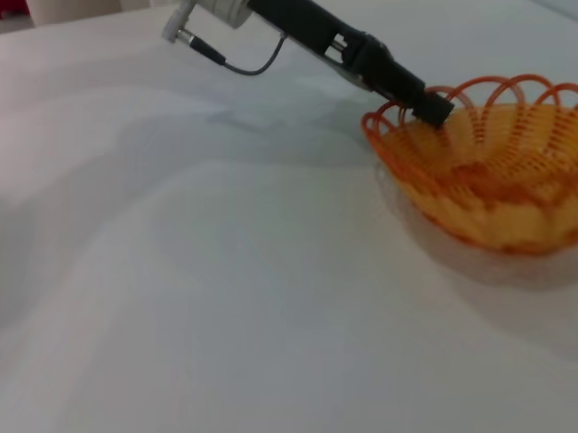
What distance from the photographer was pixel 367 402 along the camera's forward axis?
267 millimetres

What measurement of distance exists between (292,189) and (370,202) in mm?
52

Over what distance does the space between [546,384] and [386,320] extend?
0.075 meters

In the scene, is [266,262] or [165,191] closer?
[266,262]

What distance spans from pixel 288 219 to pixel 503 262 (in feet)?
0.410

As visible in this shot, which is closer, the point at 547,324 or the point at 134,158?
the point at 547,324

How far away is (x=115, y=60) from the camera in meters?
0.602

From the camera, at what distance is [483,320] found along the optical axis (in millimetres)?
298

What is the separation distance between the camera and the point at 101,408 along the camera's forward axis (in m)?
0.279

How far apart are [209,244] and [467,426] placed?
0.573 ft

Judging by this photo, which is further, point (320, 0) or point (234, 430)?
point (320, 0)

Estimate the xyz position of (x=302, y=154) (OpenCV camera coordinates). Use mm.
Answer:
(10, -44, 435)

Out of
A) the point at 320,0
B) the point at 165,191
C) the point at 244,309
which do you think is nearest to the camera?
the point at 244,309

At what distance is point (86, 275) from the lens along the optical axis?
13.84 inches

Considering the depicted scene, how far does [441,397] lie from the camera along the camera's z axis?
0.266 metres

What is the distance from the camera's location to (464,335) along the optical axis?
0.291 metres

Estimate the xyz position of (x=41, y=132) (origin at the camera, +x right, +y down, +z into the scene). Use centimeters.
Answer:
(-19.1, -6.5, 49.4)

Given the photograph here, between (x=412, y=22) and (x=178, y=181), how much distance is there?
328 mm

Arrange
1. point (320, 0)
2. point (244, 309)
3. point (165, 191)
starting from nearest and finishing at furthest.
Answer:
point (244, 309), point (165, 191), point (320, 0)

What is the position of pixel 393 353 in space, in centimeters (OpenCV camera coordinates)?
(4.8, 6.3, 28.7)

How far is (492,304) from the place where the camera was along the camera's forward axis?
0.305m

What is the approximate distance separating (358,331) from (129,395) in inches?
4.25

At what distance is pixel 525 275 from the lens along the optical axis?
319 mm
